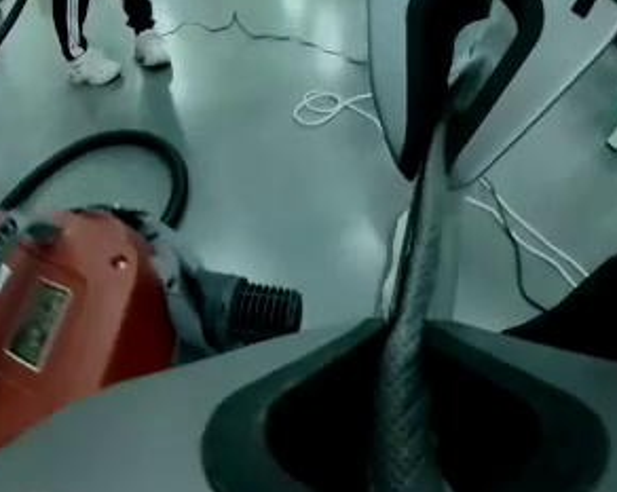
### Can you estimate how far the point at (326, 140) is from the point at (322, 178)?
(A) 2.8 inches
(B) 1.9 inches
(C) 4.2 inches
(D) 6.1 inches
D

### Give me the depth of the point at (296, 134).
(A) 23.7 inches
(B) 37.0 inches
B

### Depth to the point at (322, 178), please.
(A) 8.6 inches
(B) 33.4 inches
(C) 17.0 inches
B

